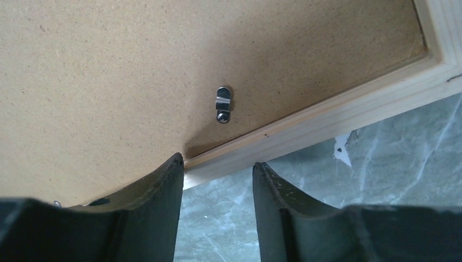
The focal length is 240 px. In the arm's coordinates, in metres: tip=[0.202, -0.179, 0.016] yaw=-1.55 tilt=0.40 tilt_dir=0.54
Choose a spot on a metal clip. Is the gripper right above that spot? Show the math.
Metal clip: pixel (223, 93)
Spot straight below the gripper: (220, 160)
Gap right in the picture ~ 0.003 m
Gap up in the picture ~ 0.046 m
Picture right, in the arm's axes = (cos(yaw), sin(yaw)) = (cos(-1.55), sin(-1.55)) = (0.021, -1.000)
Picture up, in the arm's axes = (-sin(yaw), cos(yaw)) = (1.000, 0.021)
Move = gap right * picture right + gap up * picture up = 0.003 * (0.021, -1.000) + 0.046 * (1.000, 0.021) = (0.046, -0.002) m
Target = tip + move = (0.202, -0.179) + (0.046, -0.002) = (0.248, -0.181) m
Distance to move = sqrt(0.046**2 + (-0.002)**2) = 0.046 m
Lined up (within 0.02 m)? 0.046 >= 0.02, so no
